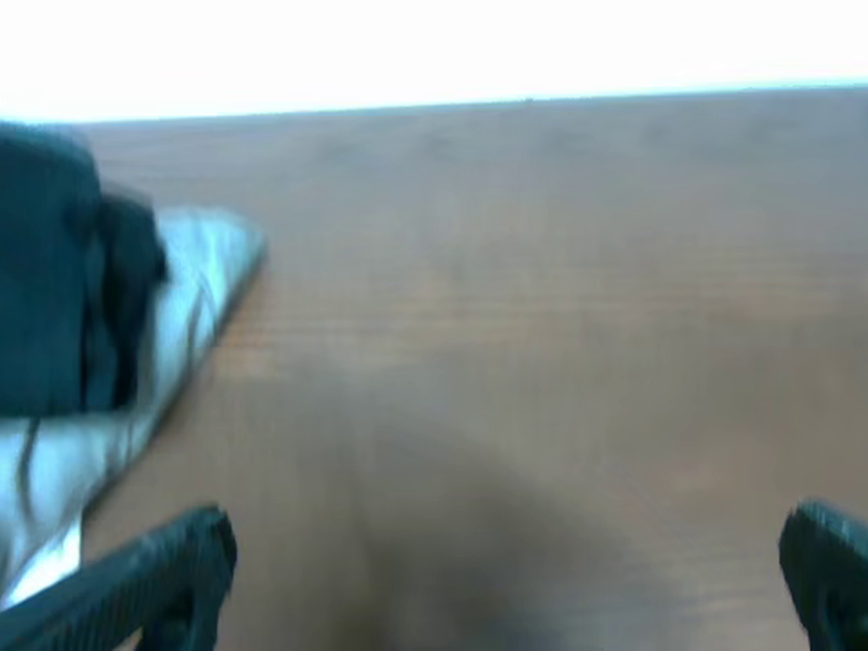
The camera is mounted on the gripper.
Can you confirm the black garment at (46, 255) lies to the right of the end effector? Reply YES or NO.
NO

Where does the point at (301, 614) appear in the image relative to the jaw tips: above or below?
below

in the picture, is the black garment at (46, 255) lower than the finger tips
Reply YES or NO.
NO

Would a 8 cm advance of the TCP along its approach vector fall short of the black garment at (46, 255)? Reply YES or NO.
YES

